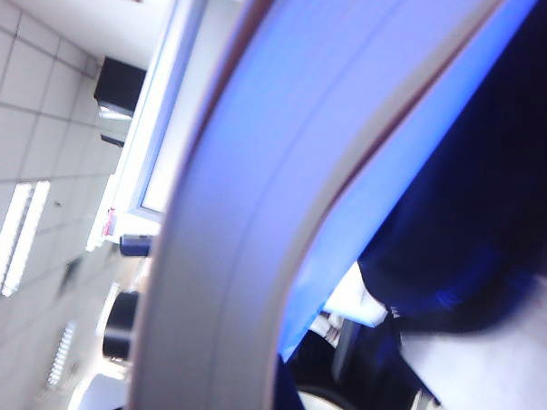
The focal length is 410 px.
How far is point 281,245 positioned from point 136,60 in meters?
3.299

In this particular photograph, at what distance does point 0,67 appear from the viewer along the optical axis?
2606 mm

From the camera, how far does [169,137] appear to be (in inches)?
25.67

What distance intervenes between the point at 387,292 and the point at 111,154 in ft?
15.149

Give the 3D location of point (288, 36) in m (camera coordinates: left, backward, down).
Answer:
(-0.002, -0.065, -0.027)

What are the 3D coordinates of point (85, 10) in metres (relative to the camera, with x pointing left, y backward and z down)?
(0.956, -2.109, -0.991)

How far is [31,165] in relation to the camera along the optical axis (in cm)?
325.7

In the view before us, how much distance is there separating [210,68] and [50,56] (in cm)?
297.2

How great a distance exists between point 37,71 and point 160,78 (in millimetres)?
2893

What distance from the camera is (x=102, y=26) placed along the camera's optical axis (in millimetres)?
2347

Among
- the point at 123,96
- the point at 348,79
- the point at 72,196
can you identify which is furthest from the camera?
the point at 72,196

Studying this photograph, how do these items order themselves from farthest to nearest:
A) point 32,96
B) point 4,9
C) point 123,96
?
point 123,96
point 32,96
point 4,9

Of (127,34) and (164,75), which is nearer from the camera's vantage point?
(164,75)

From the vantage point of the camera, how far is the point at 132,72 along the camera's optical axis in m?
3.407

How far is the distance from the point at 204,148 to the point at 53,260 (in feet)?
14.864

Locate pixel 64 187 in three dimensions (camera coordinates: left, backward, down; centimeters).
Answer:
(191.4, -380.4, -16.2)

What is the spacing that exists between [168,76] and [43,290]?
4077 millimetres

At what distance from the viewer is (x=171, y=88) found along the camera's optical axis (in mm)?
634

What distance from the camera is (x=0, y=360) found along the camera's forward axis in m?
3.663

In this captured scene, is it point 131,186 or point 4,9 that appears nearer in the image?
point 131,186

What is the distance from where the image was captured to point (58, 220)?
3.883m

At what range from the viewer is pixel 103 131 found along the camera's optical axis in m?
4.020

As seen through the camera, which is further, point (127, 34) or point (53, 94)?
point (53, 94)
